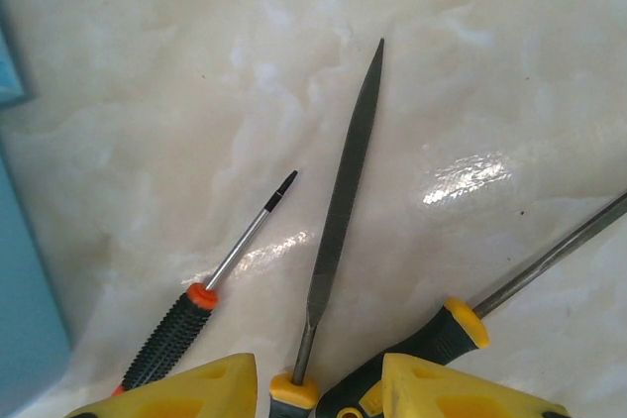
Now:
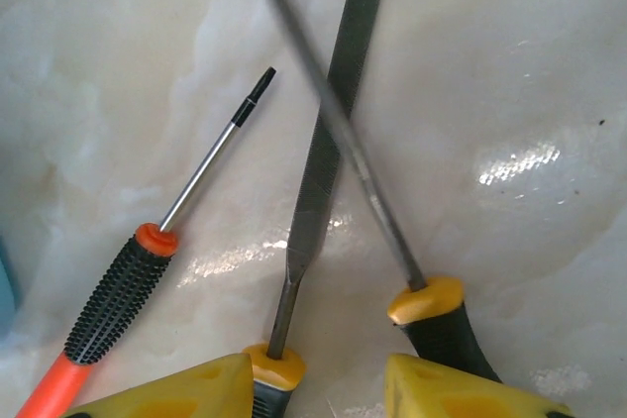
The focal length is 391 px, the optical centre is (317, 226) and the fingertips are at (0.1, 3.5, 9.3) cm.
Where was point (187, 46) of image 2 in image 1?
[226, 147]
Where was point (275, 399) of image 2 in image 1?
[299, 416]
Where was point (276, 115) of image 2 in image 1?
[298, 201]
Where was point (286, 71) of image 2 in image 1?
[305, 170]
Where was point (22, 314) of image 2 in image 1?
[73, 357]
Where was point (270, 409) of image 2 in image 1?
out of view
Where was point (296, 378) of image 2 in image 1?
[315, 399]
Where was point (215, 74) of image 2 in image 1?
[249, 170]
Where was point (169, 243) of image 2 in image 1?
[213, 298]
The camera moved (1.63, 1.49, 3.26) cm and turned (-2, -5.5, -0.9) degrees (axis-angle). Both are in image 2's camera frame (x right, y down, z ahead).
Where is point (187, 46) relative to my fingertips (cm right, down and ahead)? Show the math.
Match in image 1: (226, 147)
Lens distortion: small
Without the rotation = (226, 147) rotated by (2, 5.5, 0.9) degrees = (266, 133)
Shift in y = 133 - 46 = 87 px
Pixels from centre = 133 - 226 = -93 px
Depth = (focal length × move down - pixels from centre × move ahead) / shift = (391 × 1.49 - (-93) × 3.26) / 87 = (582.59 - (-303.18)) / 87 = 885.77 / 87 = 10.2 cm
Right of the camera = (x - centre x) × depth / focal length = (187 - 317) × 10.2 / 391 = -3.4 cm
Down from the camera = (y - centre y) × depth / focal length = (46 - 226) × 10.2 / 391 = -4.7 cm
From the fingertips = (right, down, depth) - fingertips = (-3.4, -4.7, 10.2) - (0.1, 3.5, 9.3) = (-3.5, -8.2, 0.9) cm
Would closing now pinch that exact spot? no
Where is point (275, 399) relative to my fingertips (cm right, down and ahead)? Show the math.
Match in image 1: (299, 416)
Lens distortion: small
Without the rotation = (299, 416) rotated by (2, 5.5, 0.9) degrees = (334, 399)
Shift in x = 334 - 275 = 59 px
Pixels from centre = 334 - 317 = 17 px
Depth = (focal length × move right - pixels from centre × move ahead) / shift = (391 × 1.63 - 17 × 3.26) / 59 = (637.33 - 55.42) / 59 = 581.91 / 59 = 9.9 cm
Right of the camera = (x - centre x) × depth / focal length = (275 - 317) × 9.9 / 391 = -1.1 cm
Down from the camera = (y - centre y) × depth / focal length = (399 - 226) × 9.9 / 391 = 4.4 cm
From the fingertips = (right, down, depth) - fingertips = (-1.1, 4.4, 9.9) - (0.1, 3.5, 9.3) = (-1.2, 0.9, 0.6) cm
Would closing now pinch that exact spot? maybe
